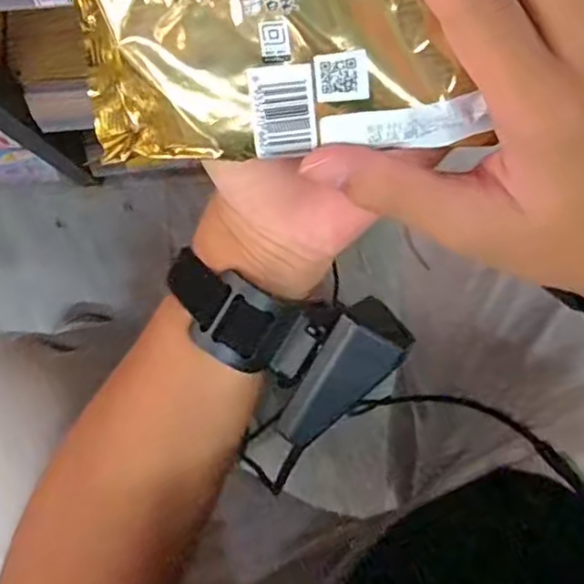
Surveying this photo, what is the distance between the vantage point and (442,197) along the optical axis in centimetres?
20.9

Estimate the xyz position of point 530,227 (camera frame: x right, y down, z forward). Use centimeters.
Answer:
(7.6, -2.3, 21.1)

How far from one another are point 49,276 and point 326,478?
1.484ft

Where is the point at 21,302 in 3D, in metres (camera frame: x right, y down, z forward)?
(-0.383, 0.011, 0.862)

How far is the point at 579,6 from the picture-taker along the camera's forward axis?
0.173 m

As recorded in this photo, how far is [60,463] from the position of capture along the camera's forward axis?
29.4 cm

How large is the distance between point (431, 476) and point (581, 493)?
0.099 m

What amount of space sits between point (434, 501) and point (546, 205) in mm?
348

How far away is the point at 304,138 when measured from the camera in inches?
7.70

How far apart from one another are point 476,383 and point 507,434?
0.139 feet

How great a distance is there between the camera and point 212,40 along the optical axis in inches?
6.98

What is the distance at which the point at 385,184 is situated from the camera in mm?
207

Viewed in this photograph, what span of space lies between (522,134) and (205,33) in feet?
0.327

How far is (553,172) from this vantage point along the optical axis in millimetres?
193

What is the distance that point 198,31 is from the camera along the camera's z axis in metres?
0.175

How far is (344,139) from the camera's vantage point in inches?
7.75

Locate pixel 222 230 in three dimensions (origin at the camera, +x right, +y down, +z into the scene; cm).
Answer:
(-3.1, -2.8, 26.5)
